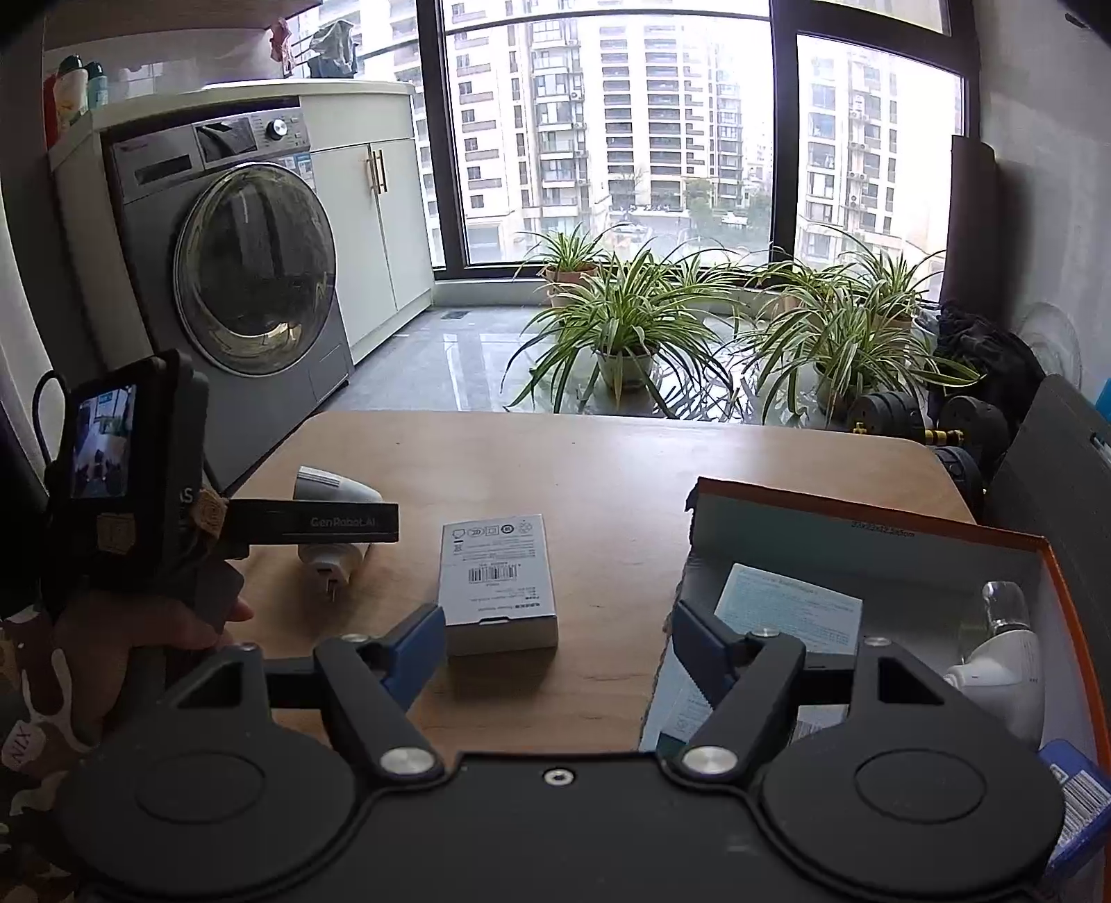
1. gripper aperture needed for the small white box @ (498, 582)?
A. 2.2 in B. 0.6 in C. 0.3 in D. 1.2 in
A
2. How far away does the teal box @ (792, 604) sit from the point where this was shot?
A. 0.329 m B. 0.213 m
B
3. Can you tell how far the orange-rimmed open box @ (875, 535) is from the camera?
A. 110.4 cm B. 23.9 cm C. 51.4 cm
B
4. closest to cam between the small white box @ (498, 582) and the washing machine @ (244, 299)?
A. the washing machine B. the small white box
B
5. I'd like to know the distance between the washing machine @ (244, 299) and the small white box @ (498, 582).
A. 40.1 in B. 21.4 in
A
